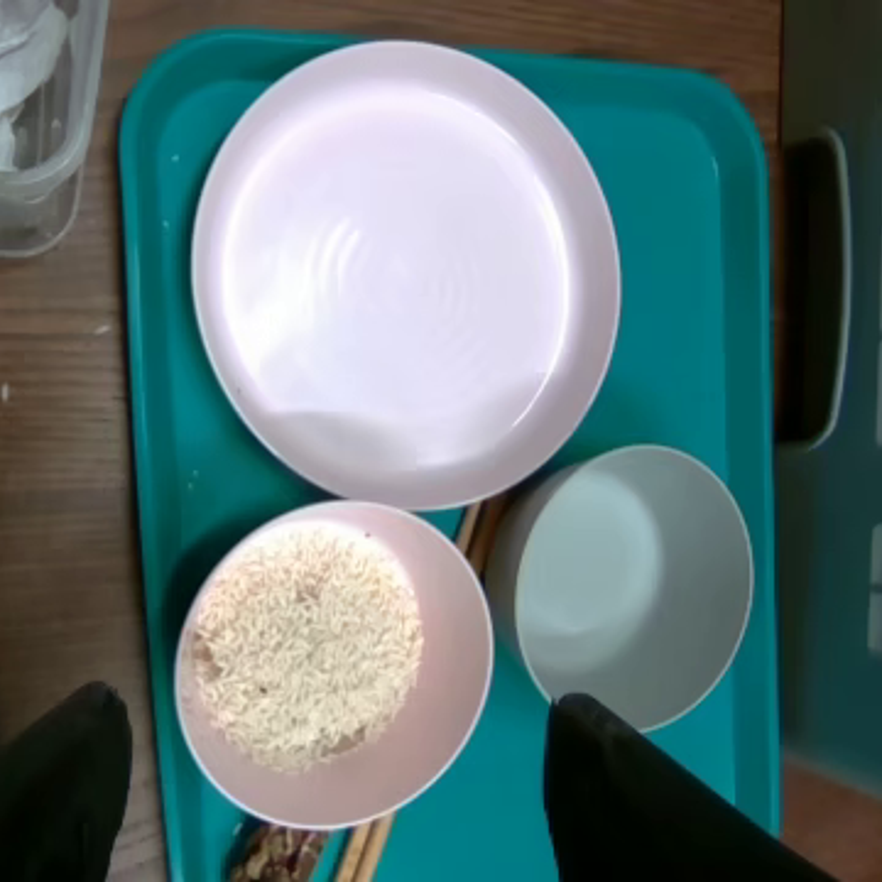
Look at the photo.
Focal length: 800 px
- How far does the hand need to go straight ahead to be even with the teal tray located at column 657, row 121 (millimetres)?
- 336 mm.
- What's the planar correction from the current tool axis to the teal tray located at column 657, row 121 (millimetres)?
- 151 mm to the right and 44 mm up.
